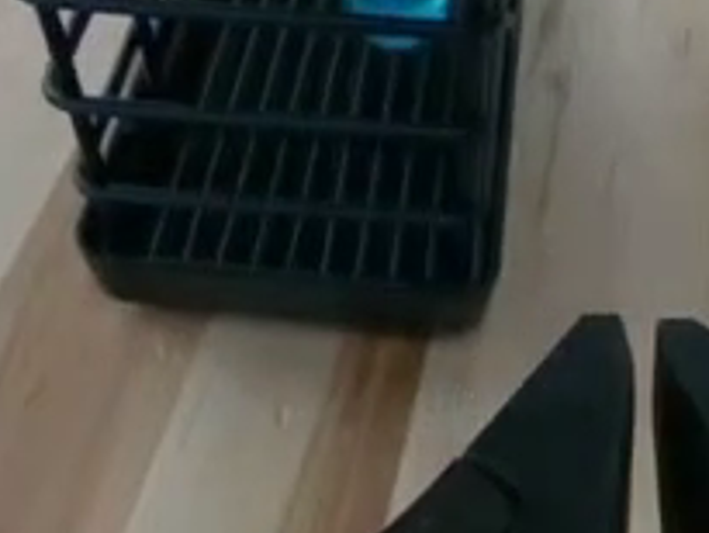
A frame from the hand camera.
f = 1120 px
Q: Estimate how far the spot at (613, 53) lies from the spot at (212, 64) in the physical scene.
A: 9.7 cm
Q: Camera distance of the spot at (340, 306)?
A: 22.3 cm
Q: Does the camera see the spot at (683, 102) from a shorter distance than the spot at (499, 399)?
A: no
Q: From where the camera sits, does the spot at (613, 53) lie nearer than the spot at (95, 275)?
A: no
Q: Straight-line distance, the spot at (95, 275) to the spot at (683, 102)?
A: 13.8 cm
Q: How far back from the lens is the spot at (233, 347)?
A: 22.6 cm
